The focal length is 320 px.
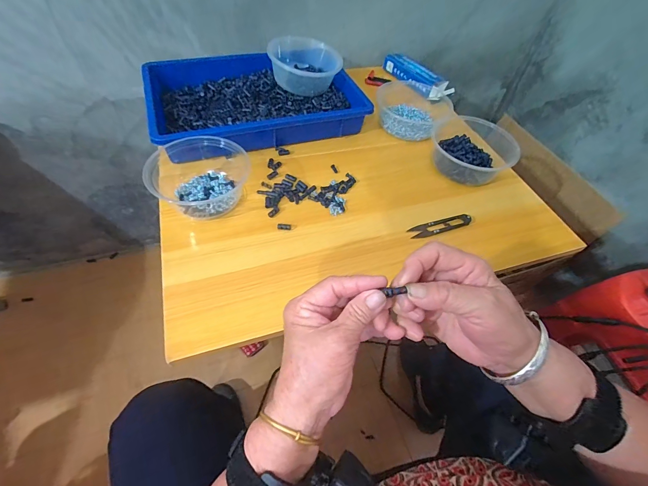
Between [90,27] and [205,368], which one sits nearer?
[90,27]

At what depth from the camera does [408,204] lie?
1.741ft

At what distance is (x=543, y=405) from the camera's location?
0.795 feet

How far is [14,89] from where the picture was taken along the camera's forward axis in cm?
63.2

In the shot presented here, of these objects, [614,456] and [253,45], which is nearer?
[614,456]

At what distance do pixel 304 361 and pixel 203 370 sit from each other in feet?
2.433

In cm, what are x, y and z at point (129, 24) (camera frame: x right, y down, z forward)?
(-36.6, -41.1, 59.6)

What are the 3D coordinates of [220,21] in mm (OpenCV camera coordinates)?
(-206, -441, 630)

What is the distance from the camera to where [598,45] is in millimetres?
742

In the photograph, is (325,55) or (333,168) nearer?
(333,168)

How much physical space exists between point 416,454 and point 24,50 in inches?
45.77

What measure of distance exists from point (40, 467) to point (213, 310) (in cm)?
69.9

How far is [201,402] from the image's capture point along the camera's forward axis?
0.414 metres

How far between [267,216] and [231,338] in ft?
0.599

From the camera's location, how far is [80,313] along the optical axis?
0.886 m

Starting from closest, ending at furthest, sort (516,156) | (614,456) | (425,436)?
(614,456)
(516,156)
(425,436)

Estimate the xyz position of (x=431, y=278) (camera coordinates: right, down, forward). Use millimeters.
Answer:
(87, 29, 258)

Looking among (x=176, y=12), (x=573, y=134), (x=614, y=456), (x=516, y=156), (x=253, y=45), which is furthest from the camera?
(x=573, y=134)

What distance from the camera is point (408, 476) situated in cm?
28.7

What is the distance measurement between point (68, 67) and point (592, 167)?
4.038 feet

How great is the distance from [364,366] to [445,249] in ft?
2.162

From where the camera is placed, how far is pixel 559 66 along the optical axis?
840 millimetres

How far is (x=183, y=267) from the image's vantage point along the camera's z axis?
39.9cm
